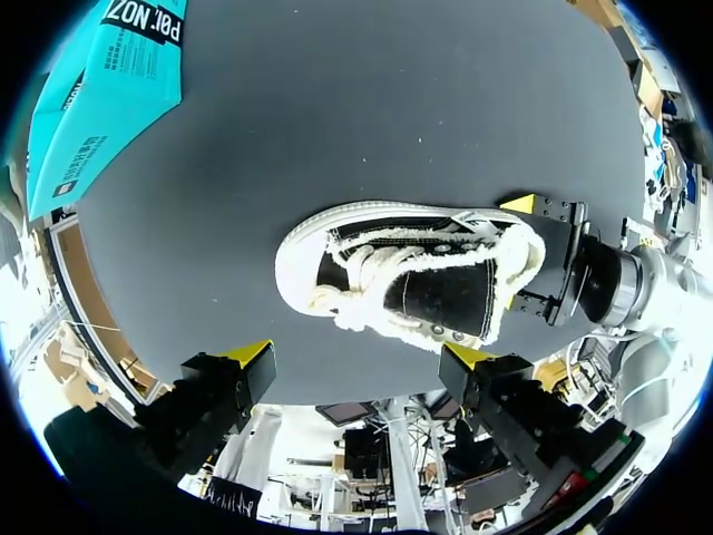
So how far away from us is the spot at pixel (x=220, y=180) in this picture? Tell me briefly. Maybe 20.2 cm.
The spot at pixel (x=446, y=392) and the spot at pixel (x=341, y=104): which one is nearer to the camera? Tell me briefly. The spot at pixel (x=341, y=104), it seems.
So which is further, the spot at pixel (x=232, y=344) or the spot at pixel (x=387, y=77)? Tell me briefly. Farther: the spot at pixel (x=232, y=344)
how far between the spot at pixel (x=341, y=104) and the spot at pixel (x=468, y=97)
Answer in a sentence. I'd say 12.4 cm.
